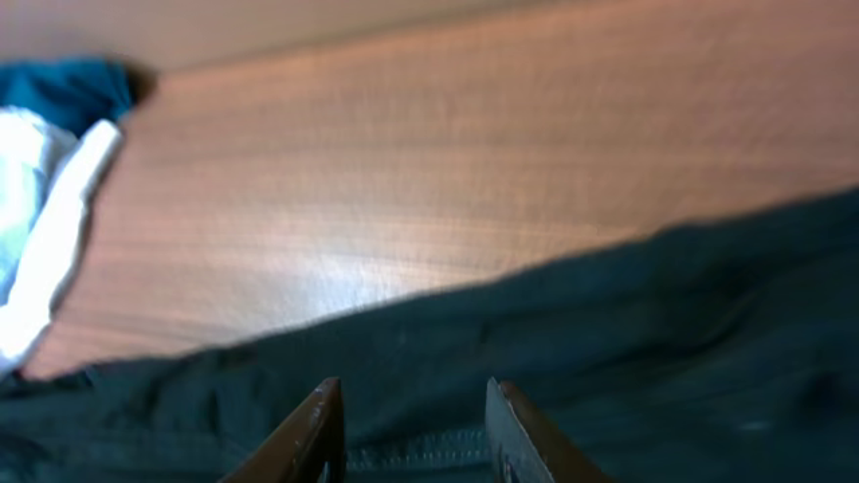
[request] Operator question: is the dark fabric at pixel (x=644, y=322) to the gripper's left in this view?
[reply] no
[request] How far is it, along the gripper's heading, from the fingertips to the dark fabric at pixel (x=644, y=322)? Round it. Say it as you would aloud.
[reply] eight centimetres
